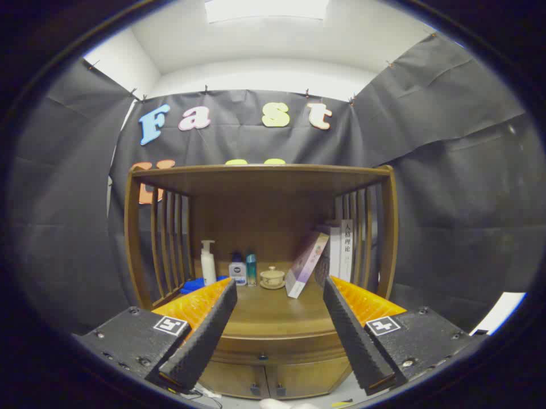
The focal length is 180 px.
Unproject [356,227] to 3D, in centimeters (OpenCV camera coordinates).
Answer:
(22.6, 7.1, 45.7)

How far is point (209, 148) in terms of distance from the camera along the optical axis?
1.02 meters

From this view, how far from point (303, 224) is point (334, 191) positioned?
0.18 m

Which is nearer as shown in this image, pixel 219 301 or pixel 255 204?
pixel 219 301

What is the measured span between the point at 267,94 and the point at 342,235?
1.25m

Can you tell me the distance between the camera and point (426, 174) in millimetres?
610

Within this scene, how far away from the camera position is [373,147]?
3.235ft

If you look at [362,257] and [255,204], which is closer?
[362,257]

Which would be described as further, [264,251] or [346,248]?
[264,251]

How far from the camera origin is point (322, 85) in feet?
3.86

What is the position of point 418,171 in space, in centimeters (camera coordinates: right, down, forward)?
(69.3, -18.5, 65.8)

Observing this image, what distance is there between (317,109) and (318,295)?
1.30 metres

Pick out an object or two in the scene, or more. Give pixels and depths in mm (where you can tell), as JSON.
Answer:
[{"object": "wooden cabinet", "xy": [260, 261], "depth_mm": 618}, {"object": "small dark knob", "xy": [262, 357]}]

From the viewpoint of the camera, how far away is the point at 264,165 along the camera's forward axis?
0.30m

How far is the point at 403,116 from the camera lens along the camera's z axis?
0.69 meters

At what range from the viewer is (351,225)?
47.1 cm

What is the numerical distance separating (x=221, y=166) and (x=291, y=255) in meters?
0.45

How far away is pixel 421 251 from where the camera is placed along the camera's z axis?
61.7cm
